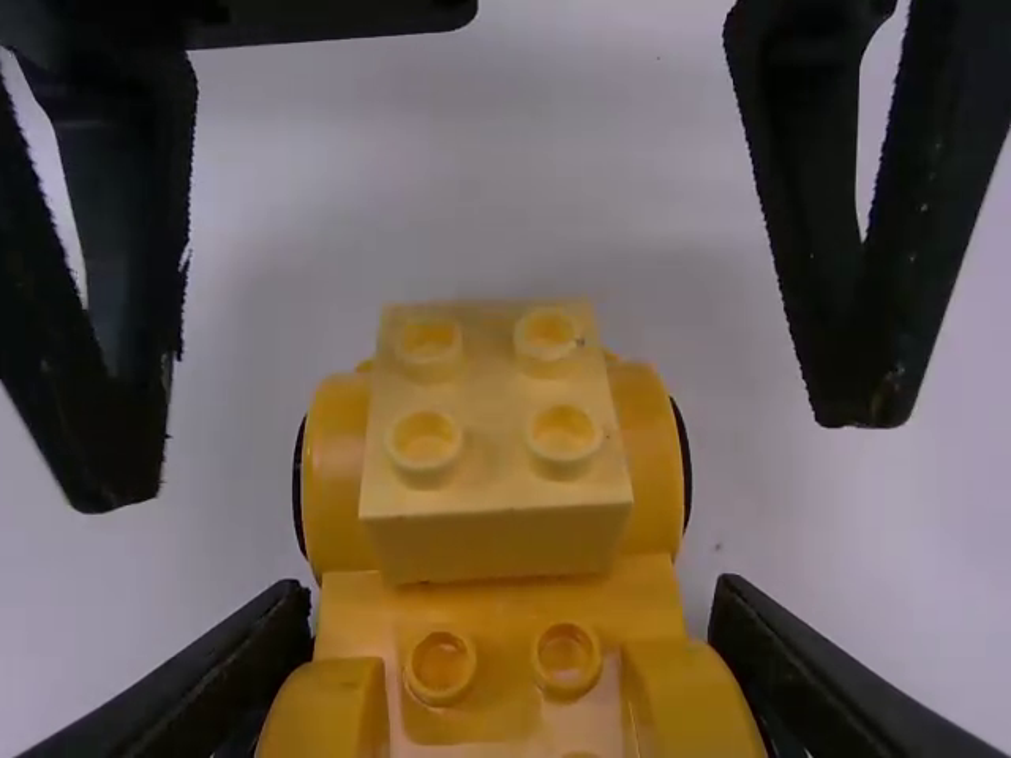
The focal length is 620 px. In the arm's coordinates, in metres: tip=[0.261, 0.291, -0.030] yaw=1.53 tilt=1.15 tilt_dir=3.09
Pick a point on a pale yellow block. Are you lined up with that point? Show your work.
Pale yellow block: pixel (492, 450)
Where the gripper would land if it went straight down: (512, 613)
Gap right in the image: about -0.002 m
Gap up in the image: about 0.009 m
Image right, in the arm's axes = (cos(yaw), sin(yaw)) = (cos(1.53), sin(1.53)) = (0.041, 0.999)
Image up, in the arm's axes = (-sin(yaw), cos(yaw)) = (-0.999, 0.041)
Move = gap right * image right + gap up * image up = -0.002 * (0.041, 0.999) + 0.009 * (-0.999, 0.041) = (-0.009, -0.002) m
New position = tip + move = (0.261, 0.291) + (-0.009, -0.002) = (0.252, 0.289) m
Length of the move = sqrt((-0.009)^2 + (-0.002)^2) = 0.009 m
Lined up (within 0.02 m)? 0.009 < 0.02, so yes
